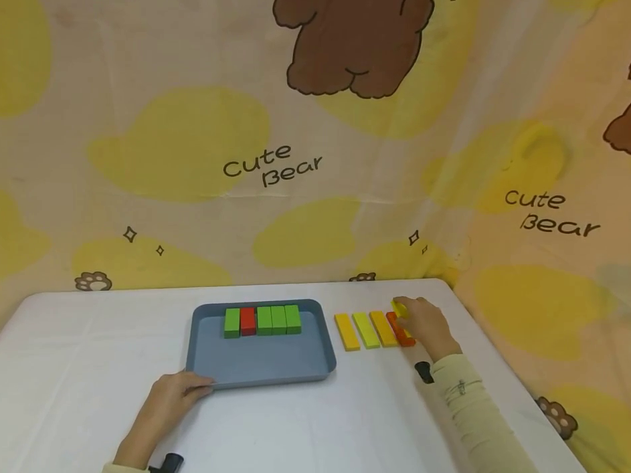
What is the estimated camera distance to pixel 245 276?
2.440 feet

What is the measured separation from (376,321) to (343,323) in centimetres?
7.6

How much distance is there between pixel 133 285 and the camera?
69.7 cm

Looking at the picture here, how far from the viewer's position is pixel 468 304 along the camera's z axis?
0.80 metres

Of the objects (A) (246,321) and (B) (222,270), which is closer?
(A) (246,321)

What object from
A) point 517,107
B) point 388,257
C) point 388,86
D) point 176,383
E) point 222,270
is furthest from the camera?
point 388,257

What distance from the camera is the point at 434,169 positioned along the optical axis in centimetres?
69.1

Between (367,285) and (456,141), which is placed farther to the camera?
(367,285)

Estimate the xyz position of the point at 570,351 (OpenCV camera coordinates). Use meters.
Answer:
(0.445, 0.224, 0.590)

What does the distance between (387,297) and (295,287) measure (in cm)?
22.7

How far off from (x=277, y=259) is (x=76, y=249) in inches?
16.38

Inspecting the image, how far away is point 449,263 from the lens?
87.4 centimetres

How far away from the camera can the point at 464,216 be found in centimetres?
77.3

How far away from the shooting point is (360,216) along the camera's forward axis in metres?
0.70

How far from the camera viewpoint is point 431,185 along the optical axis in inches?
28.25

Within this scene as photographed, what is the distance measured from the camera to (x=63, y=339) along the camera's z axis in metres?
0.58

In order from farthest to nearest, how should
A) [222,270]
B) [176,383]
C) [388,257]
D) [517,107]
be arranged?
[388,257], [222,270], [517,107], [176,383]

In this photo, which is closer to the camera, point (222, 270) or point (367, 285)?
point (222, 270)

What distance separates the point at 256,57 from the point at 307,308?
0.54 m

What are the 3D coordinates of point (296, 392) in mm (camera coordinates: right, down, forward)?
(-35, 318, 577)

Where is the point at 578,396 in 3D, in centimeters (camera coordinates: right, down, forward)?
(44.4, 30.3, 57.4)

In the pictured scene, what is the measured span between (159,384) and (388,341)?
446mm

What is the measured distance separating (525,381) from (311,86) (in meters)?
0.72
